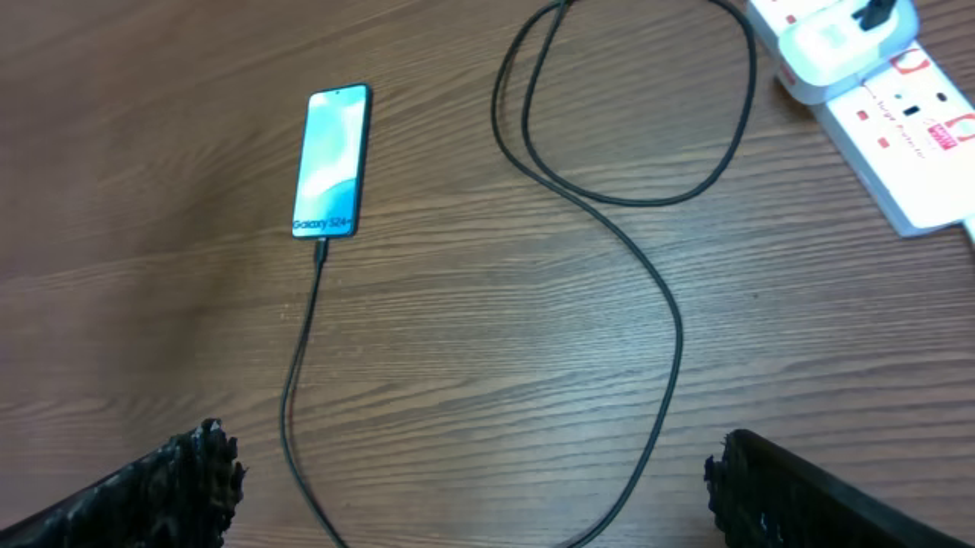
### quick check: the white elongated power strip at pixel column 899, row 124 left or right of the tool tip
right

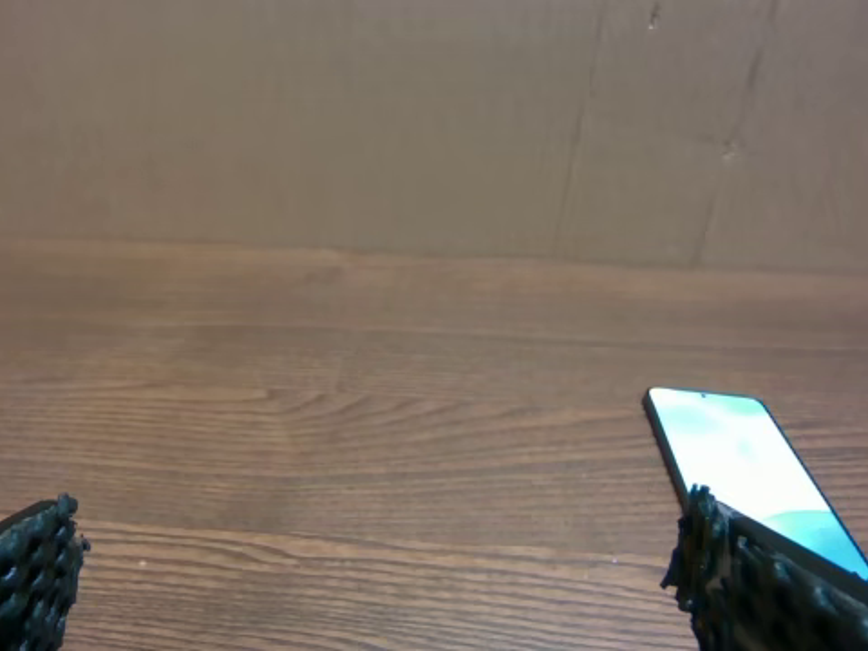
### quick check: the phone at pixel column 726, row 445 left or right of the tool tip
right

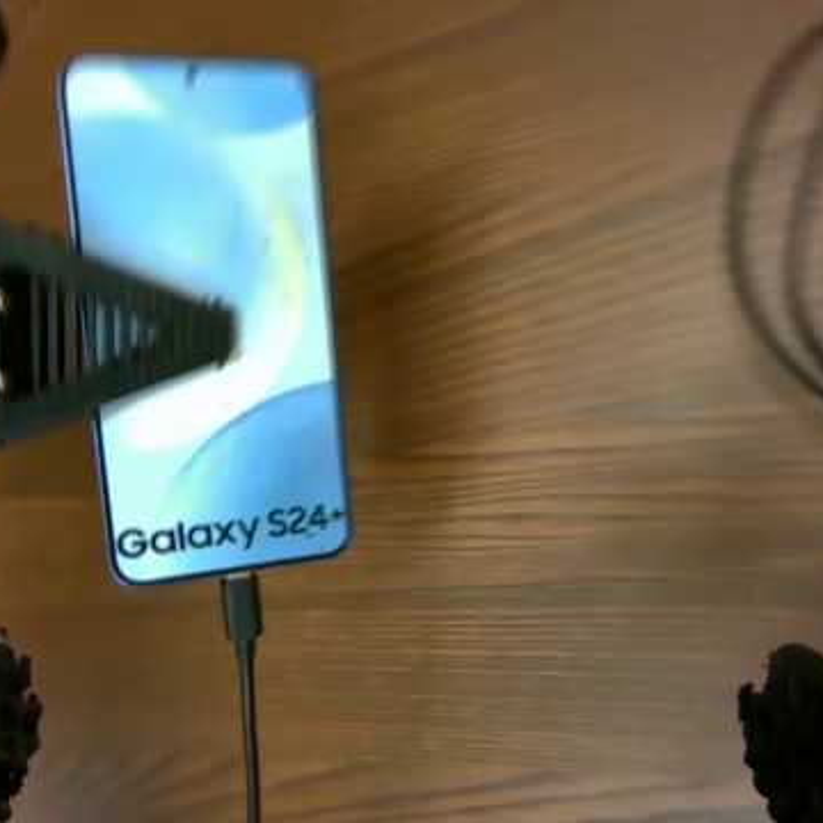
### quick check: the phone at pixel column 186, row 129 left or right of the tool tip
left

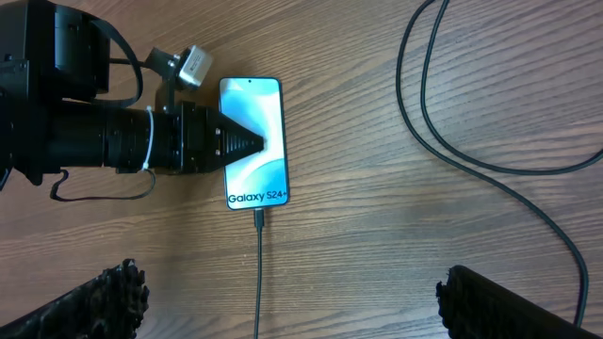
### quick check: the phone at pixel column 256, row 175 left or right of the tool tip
left

